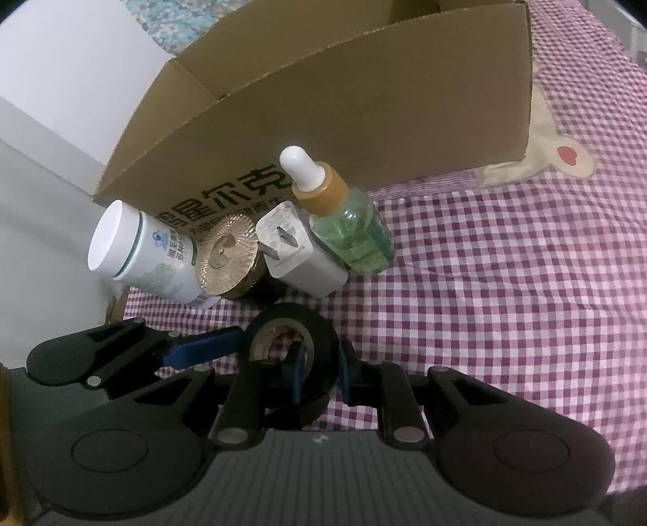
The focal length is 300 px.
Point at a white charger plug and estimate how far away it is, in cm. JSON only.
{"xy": [301, 255], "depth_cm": 15.0}
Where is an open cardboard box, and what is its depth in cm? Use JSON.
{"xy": [344, 101], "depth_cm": 12.5}
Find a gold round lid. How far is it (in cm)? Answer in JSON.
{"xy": [229, 257], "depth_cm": 17.9}
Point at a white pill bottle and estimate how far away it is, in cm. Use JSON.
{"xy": [146, 255], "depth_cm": 16.7}
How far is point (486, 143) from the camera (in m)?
0.143
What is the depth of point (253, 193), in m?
0.199
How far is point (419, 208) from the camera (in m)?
0.176
